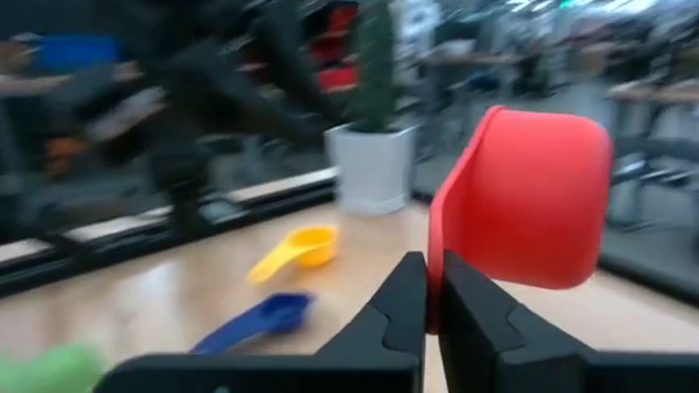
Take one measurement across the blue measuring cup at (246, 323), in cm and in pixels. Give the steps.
Actual size ≈ 10.5 cm
Opposite edges: (205, 336), (310, 303)
Size in pixels = √((310 − 205)² + (336 − 303)²) = 110 px
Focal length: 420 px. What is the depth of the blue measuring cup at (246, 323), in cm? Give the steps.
Distance from the camera = focal length × actual size ÷ size in pixels = 420 × 10.5 ÷ 110 = 40.1 cm
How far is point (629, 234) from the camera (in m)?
2.371
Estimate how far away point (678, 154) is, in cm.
227.2
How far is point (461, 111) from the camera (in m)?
4.111
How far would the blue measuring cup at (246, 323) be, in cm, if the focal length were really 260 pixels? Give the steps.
Distance from the camera = focal length × actual size ÷ size in pixels = 260 × 10.5 ÷ 110 = 24.8 cm
